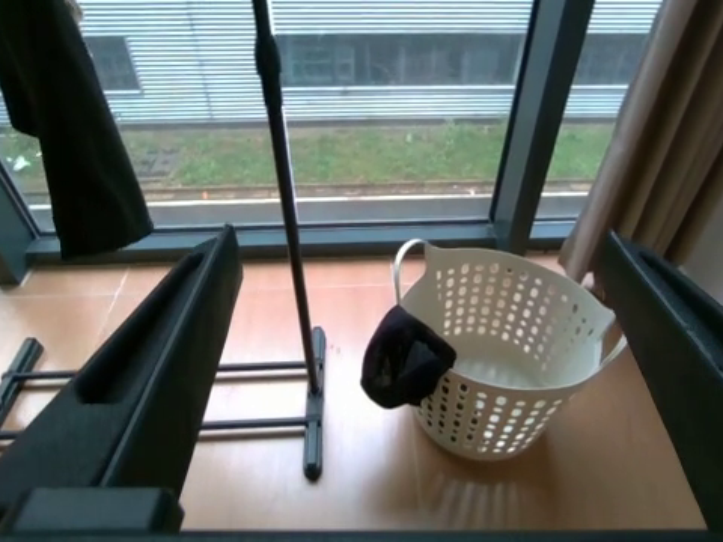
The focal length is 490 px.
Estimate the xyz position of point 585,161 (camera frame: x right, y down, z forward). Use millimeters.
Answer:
(737, -359, 1572)

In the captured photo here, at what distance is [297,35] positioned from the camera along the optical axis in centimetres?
134.2

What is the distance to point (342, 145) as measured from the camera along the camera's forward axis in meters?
1.515

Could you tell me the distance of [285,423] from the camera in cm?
106.6

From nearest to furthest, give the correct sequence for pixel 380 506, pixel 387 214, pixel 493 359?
pixel 380 506
pixel 493 359
pixel 387 214

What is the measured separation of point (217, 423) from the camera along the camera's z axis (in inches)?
42.12

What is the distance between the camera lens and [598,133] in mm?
1520

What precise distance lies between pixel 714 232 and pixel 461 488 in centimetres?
94.2

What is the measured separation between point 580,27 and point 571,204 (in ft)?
2.075

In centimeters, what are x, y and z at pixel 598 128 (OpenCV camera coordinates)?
(75.5, -45.2, 151.4)

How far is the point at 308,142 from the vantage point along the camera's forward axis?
1.496 meters

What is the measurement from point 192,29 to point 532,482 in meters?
1.370

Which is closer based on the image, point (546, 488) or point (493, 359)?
point (546, 488)

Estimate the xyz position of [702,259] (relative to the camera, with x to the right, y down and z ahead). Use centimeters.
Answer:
(92.3, -3.0, 127.1)

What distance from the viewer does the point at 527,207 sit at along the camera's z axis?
58.11 inches

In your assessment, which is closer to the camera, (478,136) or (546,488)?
(546,488)

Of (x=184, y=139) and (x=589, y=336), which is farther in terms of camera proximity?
(x=184, y=139)

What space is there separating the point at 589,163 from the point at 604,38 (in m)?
0.382

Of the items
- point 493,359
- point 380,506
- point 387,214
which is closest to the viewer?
point 380,506

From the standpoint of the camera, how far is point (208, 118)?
143.8 centimetres

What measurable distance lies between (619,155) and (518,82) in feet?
1.233

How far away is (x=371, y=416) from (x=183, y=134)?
3.202ft

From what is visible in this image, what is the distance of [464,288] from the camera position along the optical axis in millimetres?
1256
